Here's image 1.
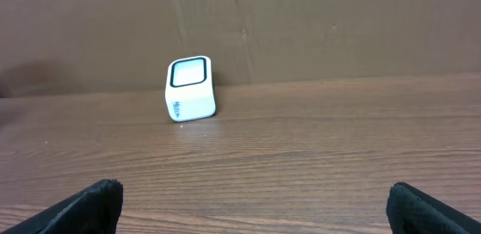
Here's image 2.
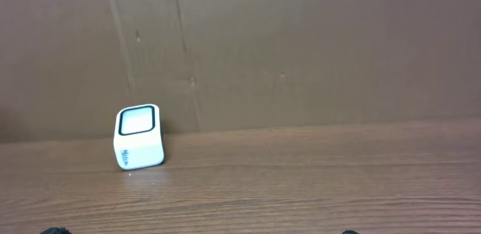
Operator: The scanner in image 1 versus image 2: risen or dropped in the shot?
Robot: risen
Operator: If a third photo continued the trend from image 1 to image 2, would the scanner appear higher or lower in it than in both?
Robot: lower
